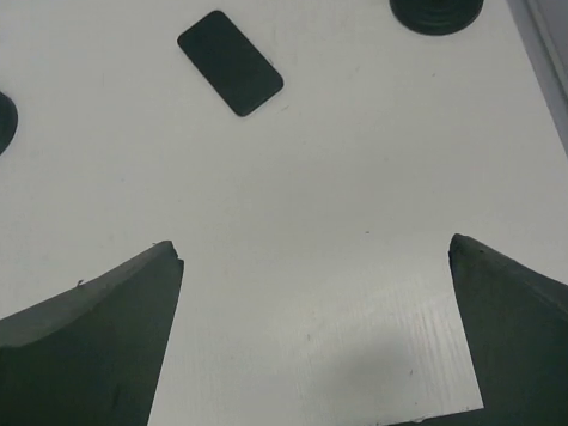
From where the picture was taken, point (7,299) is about 54cm away.
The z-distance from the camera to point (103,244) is 53cm.
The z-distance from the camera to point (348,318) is 46cm.
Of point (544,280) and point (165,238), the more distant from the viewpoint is point (165,238).
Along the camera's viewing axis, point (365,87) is 52cm out.
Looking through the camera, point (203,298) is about 49cm away.
